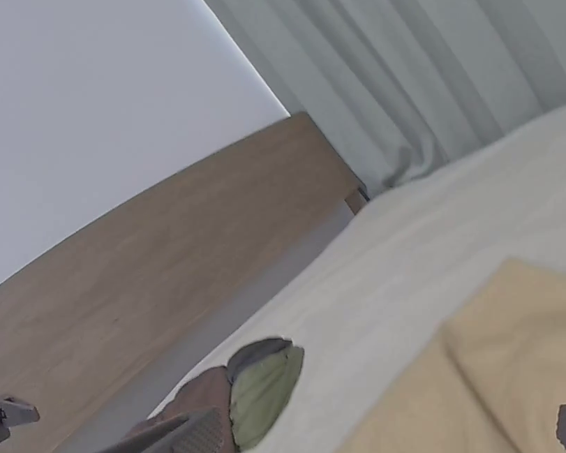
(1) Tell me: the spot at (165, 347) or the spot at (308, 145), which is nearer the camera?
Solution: the spot at (165, 347)
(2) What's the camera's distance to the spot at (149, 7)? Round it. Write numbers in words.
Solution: one hundred thirty-seven centimetres
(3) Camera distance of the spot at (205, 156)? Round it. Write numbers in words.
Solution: one hundred twenty-nine centimetres
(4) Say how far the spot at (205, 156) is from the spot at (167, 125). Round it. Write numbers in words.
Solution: seventeen centimetres
